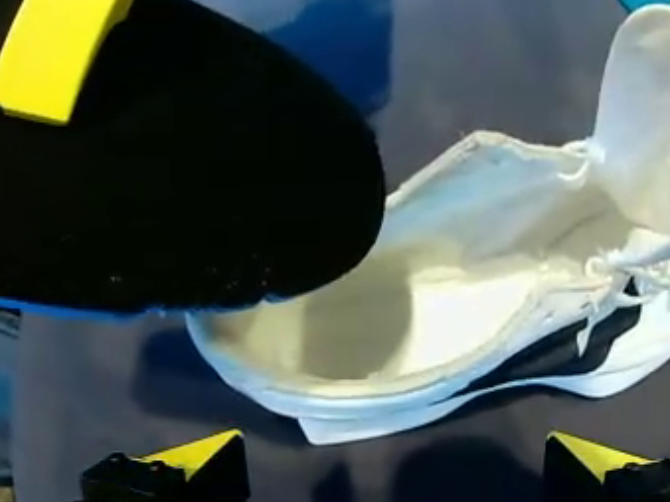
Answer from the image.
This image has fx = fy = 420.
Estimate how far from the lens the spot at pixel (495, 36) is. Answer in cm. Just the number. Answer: 31.3
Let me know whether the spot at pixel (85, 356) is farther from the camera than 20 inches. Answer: No.
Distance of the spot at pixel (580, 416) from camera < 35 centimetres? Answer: Yes.
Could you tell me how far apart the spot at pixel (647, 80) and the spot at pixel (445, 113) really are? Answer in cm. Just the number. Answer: 19.9
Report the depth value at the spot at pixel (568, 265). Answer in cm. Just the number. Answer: 19.4
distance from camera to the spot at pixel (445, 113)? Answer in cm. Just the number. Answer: 28.5
